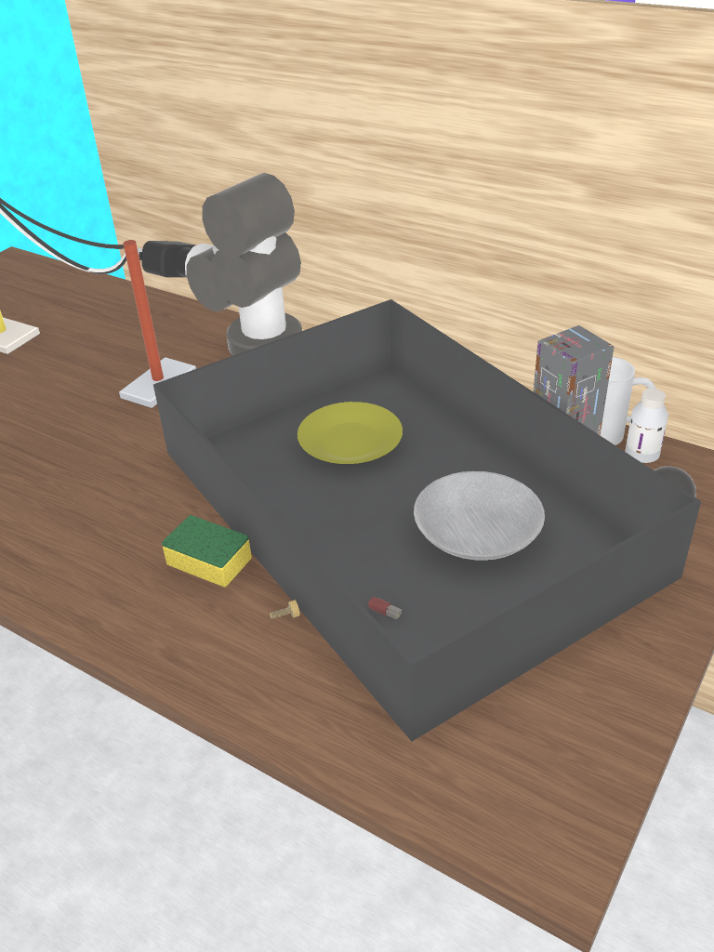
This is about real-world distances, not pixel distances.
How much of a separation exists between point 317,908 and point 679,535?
1.081 metres

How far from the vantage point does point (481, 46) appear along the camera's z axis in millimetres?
1446

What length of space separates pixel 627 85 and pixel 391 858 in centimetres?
142.1

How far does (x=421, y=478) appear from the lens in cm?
125.4

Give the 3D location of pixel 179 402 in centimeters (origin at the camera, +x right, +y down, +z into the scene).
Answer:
(-25.0, -10.4, 128.6)

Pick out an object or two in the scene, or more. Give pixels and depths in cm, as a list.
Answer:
- plate (350, 432): 133.7 cm
- sponge (207, 550): 110.5 cm

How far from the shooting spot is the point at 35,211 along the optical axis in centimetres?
331.7

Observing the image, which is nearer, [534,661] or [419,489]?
[534,661]

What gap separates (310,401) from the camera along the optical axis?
4.636 ft

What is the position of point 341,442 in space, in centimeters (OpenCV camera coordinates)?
(-2.2, -4.9, 132.0)

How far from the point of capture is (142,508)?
1.234m

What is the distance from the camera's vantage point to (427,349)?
1.373 metres

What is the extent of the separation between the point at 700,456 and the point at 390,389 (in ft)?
1.538

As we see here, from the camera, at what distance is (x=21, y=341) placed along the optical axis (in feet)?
5.201

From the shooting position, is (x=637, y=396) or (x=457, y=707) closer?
(x=457, y=707)

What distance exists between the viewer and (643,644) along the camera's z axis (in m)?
1.015

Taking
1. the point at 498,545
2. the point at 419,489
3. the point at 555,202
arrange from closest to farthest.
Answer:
the point at 498,545
the point at 419,489
the point at 555,202

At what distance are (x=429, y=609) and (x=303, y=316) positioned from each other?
1070 mm
